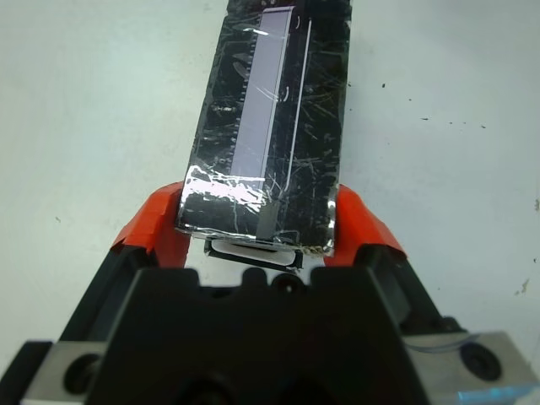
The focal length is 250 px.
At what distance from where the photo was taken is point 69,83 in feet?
0.503

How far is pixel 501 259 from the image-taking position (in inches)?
5.80

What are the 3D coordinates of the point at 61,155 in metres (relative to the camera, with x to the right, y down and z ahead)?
(-0.116, -0.034, 0.152)

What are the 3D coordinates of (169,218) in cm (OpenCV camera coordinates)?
(-3.1, 0.3, 9.4)

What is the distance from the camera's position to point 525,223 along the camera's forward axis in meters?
0.148

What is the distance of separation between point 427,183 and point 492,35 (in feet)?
0.350

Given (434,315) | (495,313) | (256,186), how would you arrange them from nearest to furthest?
(434,315) → (256,186) → (495,313)

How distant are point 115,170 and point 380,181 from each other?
0.516 feet

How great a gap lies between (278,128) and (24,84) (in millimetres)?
167

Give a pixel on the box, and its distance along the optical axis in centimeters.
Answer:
(261, 143), 10.1 centimeters

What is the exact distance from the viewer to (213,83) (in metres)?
0.110

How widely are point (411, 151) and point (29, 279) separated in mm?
240

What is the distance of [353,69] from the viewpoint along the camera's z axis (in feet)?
0.502

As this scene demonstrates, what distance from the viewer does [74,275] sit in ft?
0.490

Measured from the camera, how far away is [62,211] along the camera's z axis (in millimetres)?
151

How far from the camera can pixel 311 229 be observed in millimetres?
92

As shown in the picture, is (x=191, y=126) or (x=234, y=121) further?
(x=191, y=126)

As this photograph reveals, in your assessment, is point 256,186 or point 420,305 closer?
point 420,305
